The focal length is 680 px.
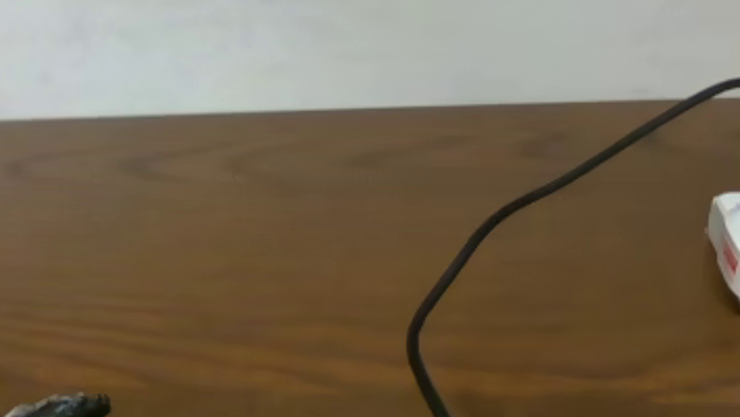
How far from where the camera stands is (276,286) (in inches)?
16.35

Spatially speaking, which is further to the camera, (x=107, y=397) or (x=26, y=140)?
(x=26, y=140)

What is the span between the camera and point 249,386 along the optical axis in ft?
1.135

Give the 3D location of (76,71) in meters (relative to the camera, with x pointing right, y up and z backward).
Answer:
(-0.275, 0.129, -0.661)

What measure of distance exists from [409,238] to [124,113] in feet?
1.217

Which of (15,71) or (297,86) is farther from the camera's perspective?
(15,71)

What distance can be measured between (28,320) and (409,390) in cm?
24.5

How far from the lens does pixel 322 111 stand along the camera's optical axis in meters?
0.638

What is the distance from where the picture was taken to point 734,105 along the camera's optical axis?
0.536 metres

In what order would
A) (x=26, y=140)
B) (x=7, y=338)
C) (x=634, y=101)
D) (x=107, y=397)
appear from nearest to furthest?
(x=107, y=397), (x=7, y=338), (x=634, y=101), (x=26, y=140)

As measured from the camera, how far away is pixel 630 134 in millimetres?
515

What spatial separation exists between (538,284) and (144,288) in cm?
24.2

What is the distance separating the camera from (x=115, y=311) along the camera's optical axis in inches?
16.40

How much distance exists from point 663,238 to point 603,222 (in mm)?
39

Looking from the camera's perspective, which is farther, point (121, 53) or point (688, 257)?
point (121, 53)

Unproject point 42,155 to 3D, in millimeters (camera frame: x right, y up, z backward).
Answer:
(-294, 48, -636)

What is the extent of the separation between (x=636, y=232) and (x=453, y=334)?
0.141 meters

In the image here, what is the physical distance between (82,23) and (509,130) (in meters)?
0.397

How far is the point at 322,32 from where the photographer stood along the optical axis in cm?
60.0

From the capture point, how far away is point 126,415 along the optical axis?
1.124 ft

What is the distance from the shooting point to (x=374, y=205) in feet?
1.571

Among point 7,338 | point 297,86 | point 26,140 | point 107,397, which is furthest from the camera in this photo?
point 26,140

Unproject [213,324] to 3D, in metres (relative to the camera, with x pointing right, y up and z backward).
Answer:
(-0.088, -0.066, -0.393)
